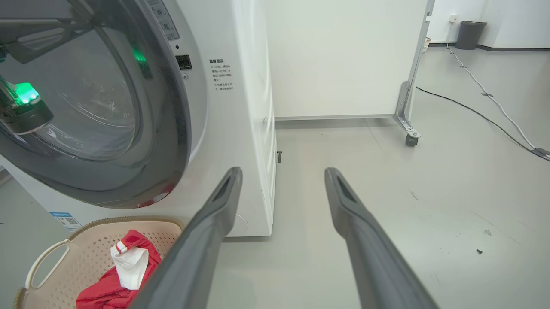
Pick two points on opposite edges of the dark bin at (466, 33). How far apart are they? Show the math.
Actual span ≈ 22.3 cm
Opposite edges: (459, 32), (479, 37)
Span in the image = √((479 - 459)² + (37 - 32)²) = 21 px
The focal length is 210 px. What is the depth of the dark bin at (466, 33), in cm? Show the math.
Depth = focal length × actual span / span in the image = 210 × 22.3 / 21 = 223.0 cm
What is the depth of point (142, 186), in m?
0.356
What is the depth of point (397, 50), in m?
0.794
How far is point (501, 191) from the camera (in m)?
0.636
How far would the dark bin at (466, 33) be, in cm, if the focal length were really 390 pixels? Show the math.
Depth = focal length × actual span / span in the image = 390 × 22.3 / 21 = 414.1 cm
